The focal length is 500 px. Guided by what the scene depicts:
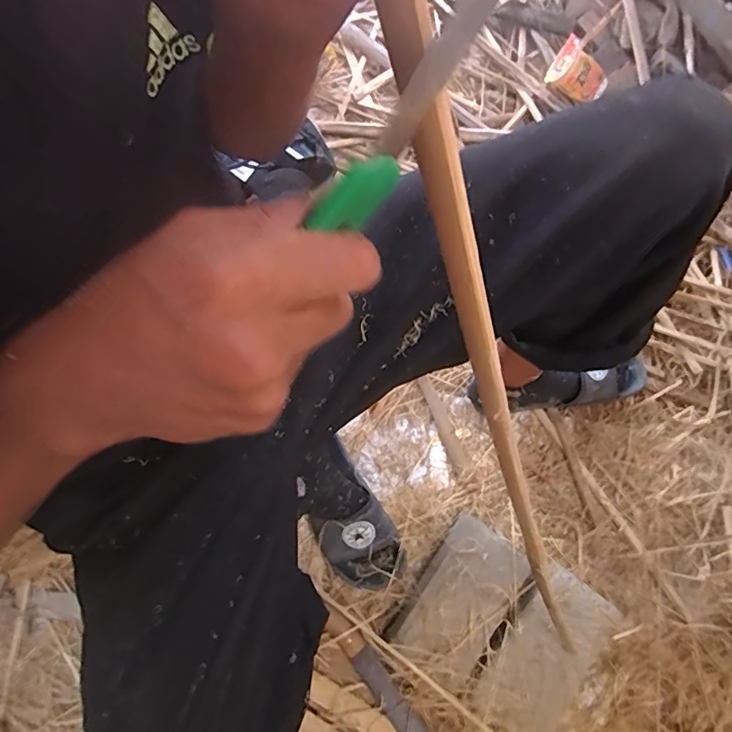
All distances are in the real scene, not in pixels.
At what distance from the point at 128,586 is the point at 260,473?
0.13m

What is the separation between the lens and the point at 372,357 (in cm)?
39.6

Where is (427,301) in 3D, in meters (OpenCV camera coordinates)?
(0.046, -0.048, 0.372)

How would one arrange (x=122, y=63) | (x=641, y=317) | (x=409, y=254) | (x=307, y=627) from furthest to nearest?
1. (x=307, y=627)
2. (x=641, y=317)
3. (x=409, y=254)
4. (x=122, y=63)

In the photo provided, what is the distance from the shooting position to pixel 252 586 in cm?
39.7

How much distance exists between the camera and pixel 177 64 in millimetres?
267

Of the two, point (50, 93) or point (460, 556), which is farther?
point (460, 556)

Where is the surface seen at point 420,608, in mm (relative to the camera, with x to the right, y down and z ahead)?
(69, 306, 627)

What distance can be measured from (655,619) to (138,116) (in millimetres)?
829

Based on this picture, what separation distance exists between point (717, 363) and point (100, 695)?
876mm

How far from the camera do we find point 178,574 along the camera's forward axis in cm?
39.0

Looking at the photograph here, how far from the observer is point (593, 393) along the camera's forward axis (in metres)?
0.69

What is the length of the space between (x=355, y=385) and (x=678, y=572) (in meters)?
0.59

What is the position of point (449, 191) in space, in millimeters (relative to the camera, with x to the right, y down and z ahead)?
(28, -58, 165)

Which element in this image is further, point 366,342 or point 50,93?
point 366,342

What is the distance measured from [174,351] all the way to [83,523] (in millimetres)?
300

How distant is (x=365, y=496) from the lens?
2.185 ft

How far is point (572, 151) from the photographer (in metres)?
0.32

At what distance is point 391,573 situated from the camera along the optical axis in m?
0.66

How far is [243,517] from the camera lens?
40.1cm

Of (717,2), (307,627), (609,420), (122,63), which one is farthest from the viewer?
(717,2)

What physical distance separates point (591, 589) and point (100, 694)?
0.57 metres

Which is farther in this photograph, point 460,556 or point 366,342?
point 460,556
